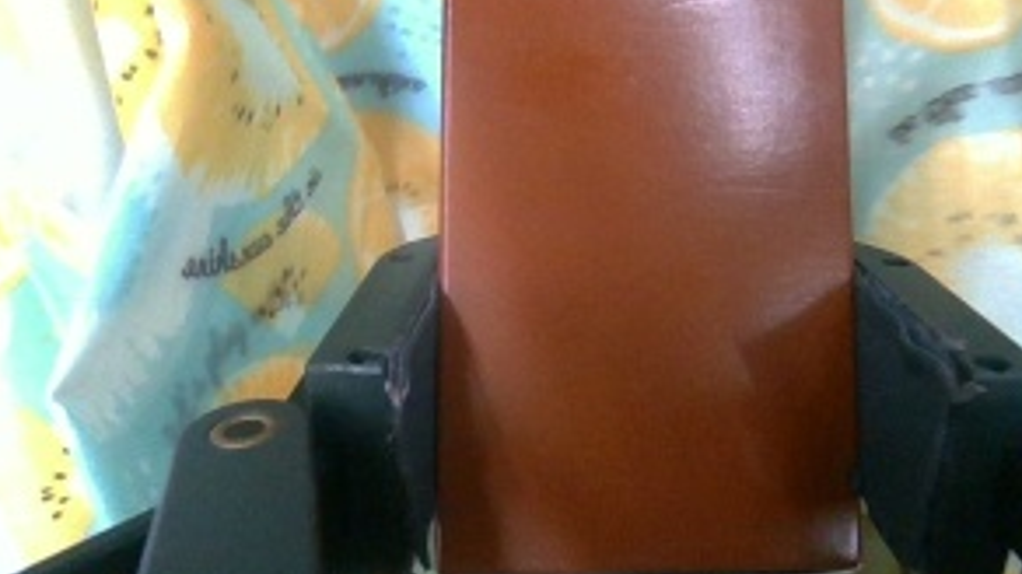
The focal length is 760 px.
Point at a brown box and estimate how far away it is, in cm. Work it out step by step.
Position in the image: (649, 425)
Opposite edges: (446, 213), (848, 213)
Apparent size = 848 - 446 = 402 px
Actual size ~ 4.4 cm
Depth = focal length * actual size / apparent size = 760 * 4.4 / 402 = 8.3 cm
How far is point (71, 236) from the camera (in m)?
0.14
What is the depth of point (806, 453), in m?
0.08
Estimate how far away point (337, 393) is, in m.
0.07
